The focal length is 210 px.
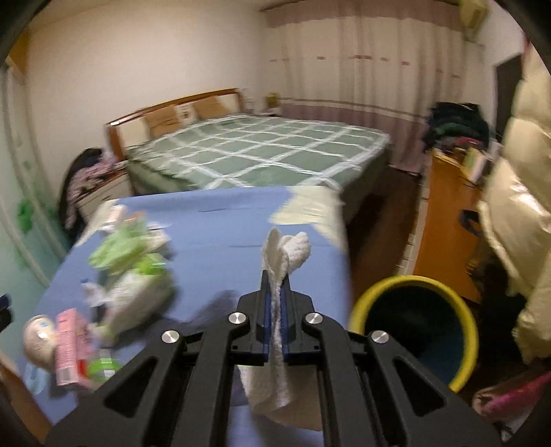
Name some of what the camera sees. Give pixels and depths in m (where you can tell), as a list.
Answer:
- white tissue [280,261]
- tabletop [220,220]: 0.404 m

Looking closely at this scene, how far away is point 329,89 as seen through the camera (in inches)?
97.51

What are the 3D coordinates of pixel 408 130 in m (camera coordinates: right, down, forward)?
(1.681, -1.174, 2.047)

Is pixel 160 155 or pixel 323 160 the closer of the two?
pixel 323 160

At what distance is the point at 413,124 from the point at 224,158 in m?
2.286

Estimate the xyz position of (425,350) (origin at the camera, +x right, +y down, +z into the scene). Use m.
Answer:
(0.320, 0.265, 0.297)

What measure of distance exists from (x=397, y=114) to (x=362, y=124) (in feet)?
1.721

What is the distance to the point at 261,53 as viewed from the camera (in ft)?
8.716

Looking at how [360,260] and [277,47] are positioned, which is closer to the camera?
[360,260]

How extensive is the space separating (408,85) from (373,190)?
1477 millimetres

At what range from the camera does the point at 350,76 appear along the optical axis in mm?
2187

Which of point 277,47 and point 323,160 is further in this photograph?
point 277,47

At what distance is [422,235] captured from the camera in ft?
1.942

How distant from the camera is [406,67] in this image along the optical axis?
164.2cm

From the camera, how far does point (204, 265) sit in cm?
31.4

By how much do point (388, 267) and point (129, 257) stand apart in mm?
1467

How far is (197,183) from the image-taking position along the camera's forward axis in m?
1.002

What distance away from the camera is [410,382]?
1.73 inches
